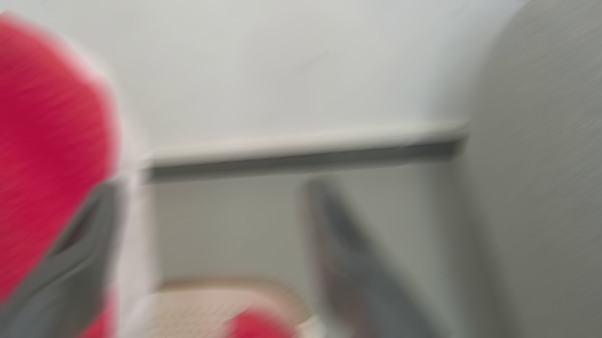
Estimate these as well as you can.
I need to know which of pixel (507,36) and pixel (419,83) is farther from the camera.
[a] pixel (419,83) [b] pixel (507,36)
[a]
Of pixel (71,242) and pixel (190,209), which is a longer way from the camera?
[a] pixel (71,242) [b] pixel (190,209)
[b]
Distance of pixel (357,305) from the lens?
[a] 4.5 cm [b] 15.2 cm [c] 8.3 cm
[c]
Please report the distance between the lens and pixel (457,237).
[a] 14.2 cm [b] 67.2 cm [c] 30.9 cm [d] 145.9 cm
[b]
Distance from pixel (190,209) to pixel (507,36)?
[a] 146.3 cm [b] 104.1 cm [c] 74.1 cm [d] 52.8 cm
[d]
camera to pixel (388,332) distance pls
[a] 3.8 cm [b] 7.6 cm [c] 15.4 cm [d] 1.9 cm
[b]
